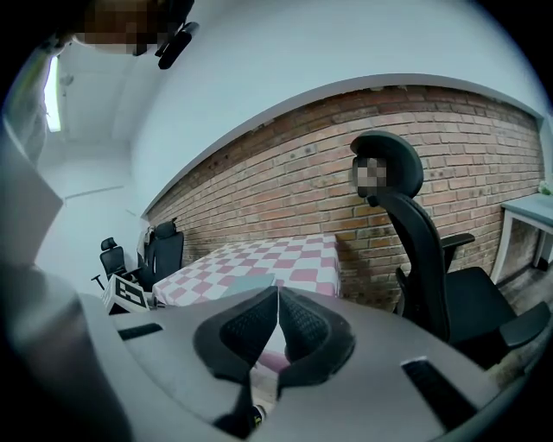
What's farther from the viewpoint: the spot at (225, 110) or the notebook at (251, 283)?
A: the spot at (225, 110)
B: the notebook at (251, 283)

A

Which of the spot at (192, 205) and the spot at (378, 210) is the camera farther from?
A: the spot at (192, 205)
B: the spot at (378, 210)

A

What is the depth value of the spot at (313, 238)?
A: 109.0 cm
B: 301.4 cm
C: 65.5 cm
D: 181.2 cm

C

Find the distance between the spot at (265, 272) and the camera.
A: 44.7 cm
B: 72.7 cm
C: 118.3 cm
D: 192.6 cm

A

How far is the spot at (220, 123) located from the notebook at (251, 283)?
A: 148.0 cm
B: 48.5 cm
C: 84.8 cm

C

